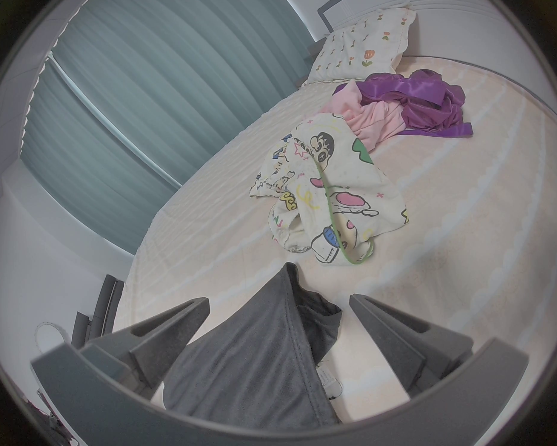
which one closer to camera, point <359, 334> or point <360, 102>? point <359, 334>
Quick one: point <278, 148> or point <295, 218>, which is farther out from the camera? point <278, 148>
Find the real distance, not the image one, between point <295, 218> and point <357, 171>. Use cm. 8.2 centimetres
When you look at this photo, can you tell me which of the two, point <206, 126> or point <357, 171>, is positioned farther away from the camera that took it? point <206, 126>
